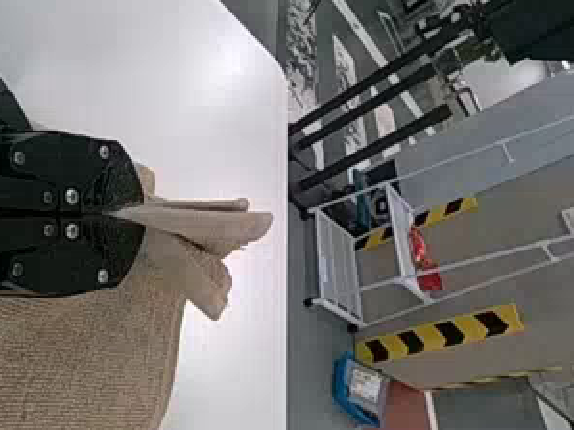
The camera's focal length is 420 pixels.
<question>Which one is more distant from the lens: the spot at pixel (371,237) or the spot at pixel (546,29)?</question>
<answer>The spot at pixel (371,237)</answer>
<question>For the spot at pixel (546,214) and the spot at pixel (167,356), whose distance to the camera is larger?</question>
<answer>The spot at pixel (546,214)</answer>
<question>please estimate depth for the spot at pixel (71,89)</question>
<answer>~0.35 m</answer>
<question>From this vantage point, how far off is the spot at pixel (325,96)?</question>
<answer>~3.28 m</answer>
